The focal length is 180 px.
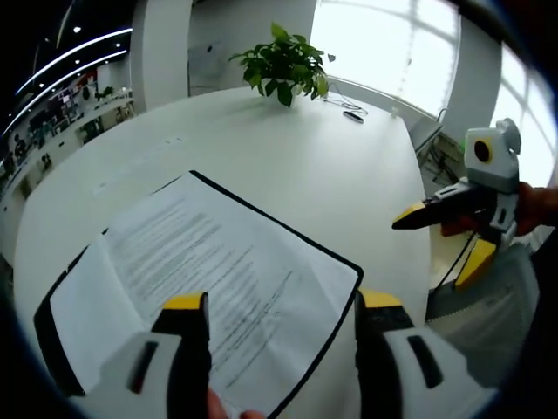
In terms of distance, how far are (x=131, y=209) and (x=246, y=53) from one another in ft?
2.300

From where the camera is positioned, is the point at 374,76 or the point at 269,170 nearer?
the point at 269,170

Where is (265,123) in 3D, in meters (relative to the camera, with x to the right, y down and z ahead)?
(-0.046, -0.260, 0.510)

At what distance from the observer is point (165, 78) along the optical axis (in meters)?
1.657

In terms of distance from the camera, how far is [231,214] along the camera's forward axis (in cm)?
23.1

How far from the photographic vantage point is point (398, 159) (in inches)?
18.34

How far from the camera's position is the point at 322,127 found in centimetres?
54.2

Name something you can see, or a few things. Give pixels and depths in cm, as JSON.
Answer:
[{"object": "printed page", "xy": [219, 263], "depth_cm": 17.9}]

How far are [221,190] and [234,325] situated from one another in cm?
19.5

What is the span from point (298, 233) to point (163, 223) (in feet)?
0.585

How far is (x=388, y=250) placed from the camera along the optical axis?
0.730ft

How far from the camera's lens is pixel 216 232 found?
0.678ft

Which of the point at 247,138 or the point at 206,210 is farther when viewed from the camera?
the point at 247,138

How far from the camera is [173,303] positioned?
0.257 feet

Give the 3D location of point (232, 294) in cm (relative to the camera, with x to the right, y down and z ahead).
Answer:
(-4.6, 8.0, 15.6)

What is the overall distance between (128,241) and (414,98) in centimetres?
247.8

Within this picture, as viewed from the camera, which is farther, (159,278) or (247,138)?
(247,138)

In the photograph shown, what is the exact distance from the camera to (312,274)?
175 mm
